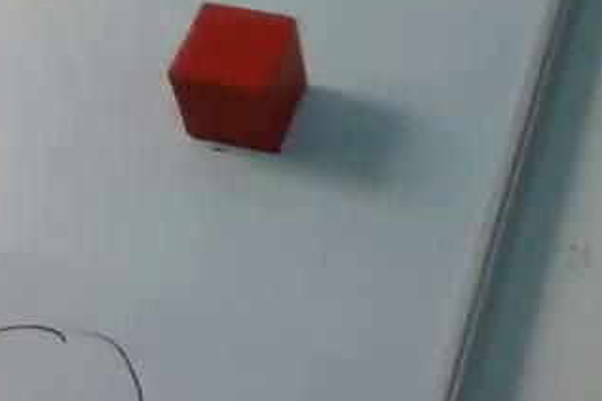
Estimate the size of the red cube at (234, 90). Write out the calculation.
Physical size ≈ 6.8 cm
Edges: (225, 143), (250, 10)
Size in the image = sqrt((250 - 225)^2 + (143 - 10)^2) = 135 px
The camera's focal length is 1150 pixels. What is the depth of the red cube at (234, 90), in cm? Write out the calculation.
Distance from the camera = focal length * physical size / size in the image = 1150 * 6.8 / 135 = 57.9 cm
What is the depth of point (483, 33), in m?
0.615
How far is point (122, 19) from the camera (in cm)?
66.0
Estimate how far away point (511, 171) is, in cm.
55.8
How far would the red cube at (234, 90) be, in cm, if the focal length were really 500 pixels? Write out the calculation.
Distance from the camera = focal length * physical size / size in the image = 500 * 6.8 / 135 = 25.2 cm
